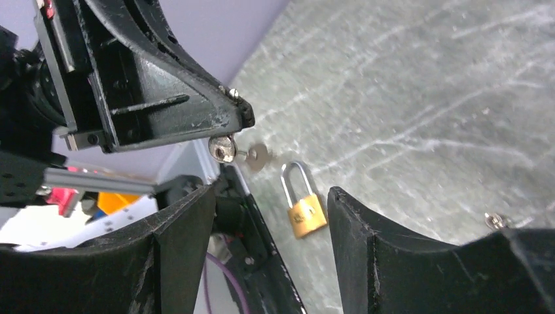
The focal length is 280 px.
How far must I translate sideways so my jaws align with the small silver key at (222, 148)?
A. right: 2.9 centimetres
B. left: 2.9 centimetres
B
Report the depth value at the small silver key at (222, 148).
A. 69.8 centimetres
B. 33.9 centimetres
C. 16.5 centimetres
C
